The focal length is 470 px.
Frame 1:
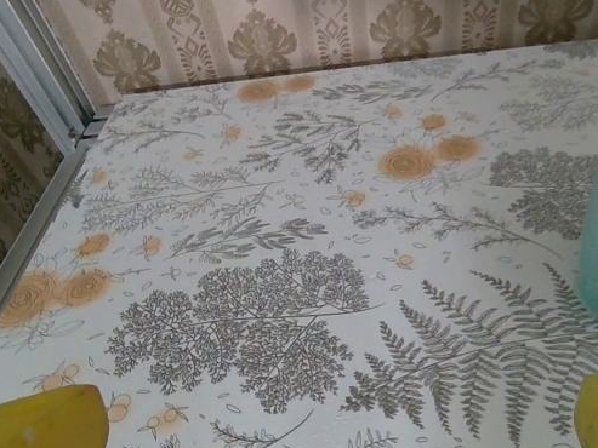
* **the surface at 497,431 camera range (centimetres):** 21.1
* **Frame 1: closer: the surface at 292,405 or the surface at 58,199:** surface at 292,405
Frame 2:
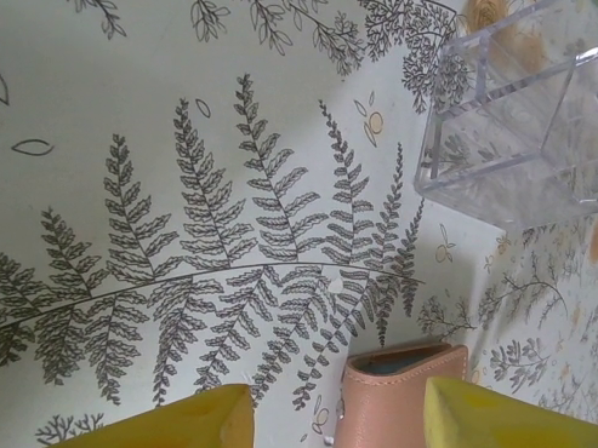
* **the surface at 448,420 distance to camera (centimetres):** 7.4
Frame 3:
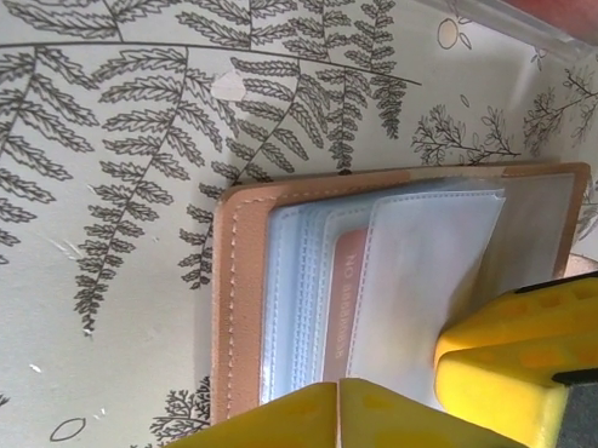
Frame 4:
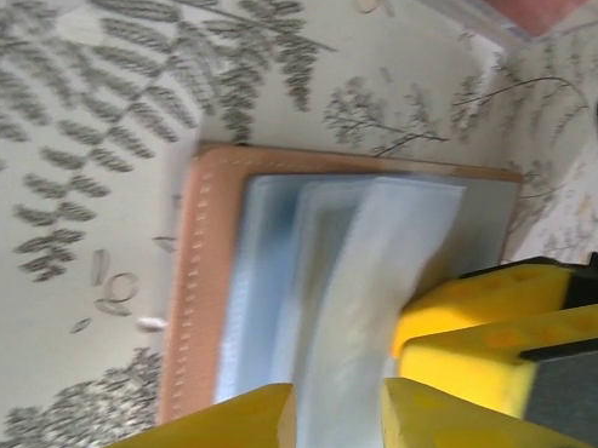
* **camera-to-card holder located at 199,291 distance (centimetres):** 10.6
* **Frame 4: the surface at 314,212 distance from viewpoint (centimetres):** 11.9
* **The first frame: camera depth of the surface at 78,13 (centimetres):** 46.3
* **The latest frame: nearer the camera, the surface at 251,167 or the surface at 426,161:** surface at 251,167
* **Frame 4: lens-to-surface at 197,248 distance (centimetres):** 10.3
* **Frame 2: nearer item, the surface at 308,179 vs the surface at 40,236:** surface at 40,236
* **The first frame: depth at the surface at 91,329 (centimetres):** 29.8
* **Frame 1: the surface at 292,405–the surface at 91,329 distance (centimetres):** 14.0
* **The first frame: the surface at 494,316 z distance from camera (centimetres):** 25.2
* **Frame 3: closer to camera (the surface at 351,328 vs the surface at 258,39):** surface at 258,39
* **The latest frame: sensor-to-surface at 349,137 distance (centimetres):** 12.6
